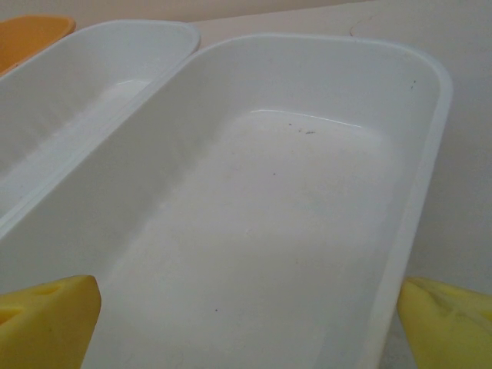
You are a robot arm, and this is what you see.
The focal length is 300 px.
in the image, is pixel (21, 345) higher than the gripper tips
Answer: No.
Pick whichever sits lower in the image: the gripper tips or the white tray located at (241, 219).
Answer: The gripper tips.
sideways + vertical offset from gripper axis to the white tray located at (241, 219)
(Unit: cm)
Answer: Left: 0.4 cm; down: 3.4 cm.
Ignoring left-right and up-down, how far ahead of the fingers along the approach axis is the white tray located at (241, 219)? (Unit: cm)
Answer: 9.4 cm.
